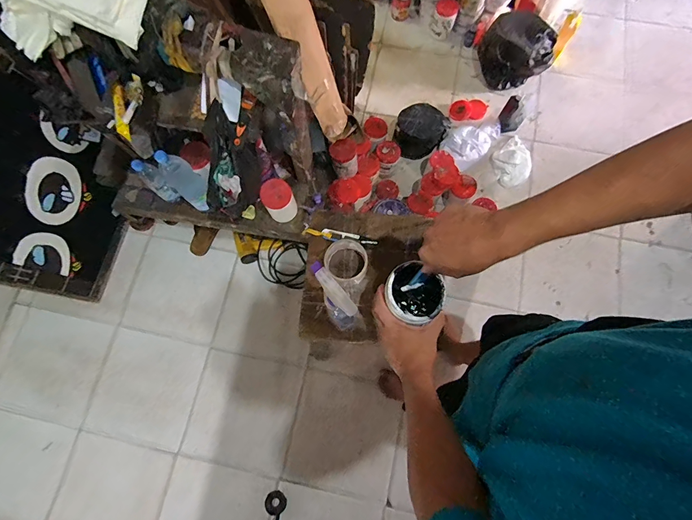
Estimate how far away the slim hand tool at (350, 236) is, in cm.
73.8
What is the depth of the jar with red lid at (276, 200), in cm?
121.7
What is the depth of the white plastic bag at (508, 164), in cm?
155.9
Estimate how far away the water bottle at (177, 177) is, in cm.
112.0
